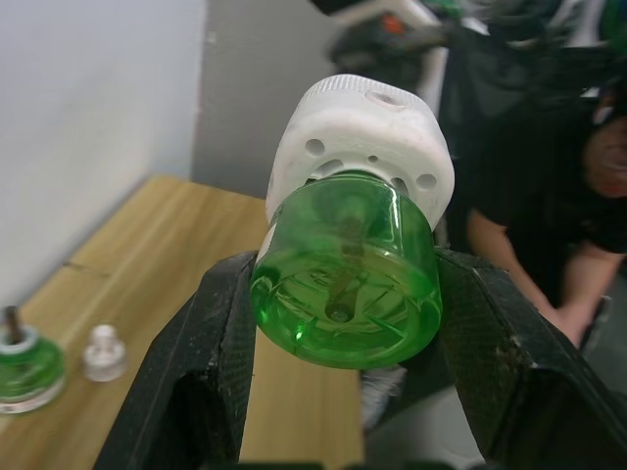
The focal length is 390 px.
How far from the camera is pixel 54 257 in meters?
0.353

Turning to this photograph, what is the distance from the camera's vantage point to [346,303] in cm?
8.3

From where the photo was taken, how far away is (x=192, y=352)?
6.1 cm

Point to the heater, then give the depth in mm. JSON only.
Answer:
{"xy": [361, 137], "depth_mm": 96}

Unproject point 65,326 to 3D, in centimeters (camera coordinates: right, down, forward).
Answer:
(-19.5, 7.2, 30.2)

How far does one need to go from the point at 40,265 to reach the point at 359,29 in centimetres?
32.6

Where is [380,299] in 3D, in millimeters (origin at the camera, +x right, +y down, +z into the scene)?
(14, 13, 81)

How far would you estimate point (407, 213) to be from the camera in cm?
8.8

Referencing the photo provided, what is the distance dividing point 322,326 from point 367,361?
13mm

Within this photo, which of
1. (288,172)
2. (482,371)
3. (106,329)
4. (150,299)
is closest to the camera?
(482,371)

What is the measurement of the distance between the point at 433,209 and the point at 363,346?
0.043m

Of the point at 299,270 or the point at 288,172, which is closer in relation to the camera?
the point at 299,270

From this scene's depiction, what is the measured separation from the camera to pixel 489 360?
0.067m

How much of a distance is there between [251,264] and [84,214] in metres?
0.374

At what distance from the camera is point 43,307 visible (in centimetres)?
31.1

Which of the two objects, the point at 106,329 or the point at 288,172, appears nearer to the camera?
the point at 288,172

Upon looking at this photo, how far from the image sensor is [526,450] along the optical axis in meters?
0.062

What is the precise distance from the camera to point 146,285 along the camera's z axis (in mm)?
361
